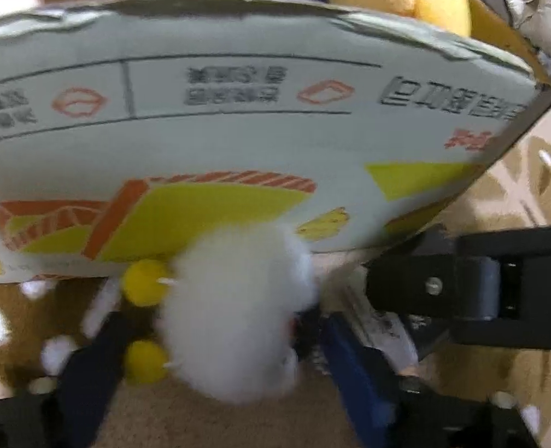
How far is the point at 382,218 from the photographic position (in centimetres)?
12.8

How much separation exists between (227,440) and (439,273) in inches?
3.72

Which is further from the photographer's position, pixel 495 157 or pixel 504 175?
pixel 504 175

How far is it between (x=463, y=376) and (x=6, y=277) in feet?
0.714

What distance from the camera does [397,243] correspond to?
0.544ft

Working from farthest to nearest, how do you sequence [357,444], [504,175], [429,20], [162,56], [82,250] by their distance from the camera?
[504,175] > [357,444] > [82,250] > [429,20] > [162,56]

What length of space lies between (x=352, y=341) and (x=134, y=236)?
0.073m

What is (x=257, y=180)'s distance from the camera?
0.082 metres

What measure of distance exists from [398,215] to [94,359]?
0.120 metres

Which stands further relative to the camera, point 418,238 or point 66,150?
point 418,238

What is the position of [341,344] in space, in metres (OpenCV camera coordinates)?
(0.021, 0.036, 0.096)

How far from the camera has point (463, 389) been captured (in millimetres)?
139

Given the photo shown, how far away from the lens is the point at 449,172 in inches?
4.14

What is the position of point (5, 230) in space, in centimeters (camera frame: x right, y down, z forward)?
(-7.4, 0.2, 7.1)

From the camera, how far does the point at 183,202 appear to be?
0.084 metres

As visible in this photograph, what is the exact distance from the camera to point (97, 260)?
0.105 m

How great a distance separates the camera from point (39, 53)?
34mm

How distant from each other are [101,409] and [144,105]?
79 millimetres

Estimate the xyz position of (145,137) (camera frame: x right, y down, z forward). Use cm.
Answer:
(-2.4, -1.6, 5.8)

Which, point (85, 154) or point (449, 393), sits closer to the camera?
point (85, 154)

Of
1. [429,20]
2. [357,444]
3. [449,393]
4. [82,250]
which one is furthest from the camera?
[449,393]

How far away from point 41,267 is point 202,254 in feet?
0.204

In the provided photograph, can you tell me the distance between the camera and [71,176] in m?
0.062
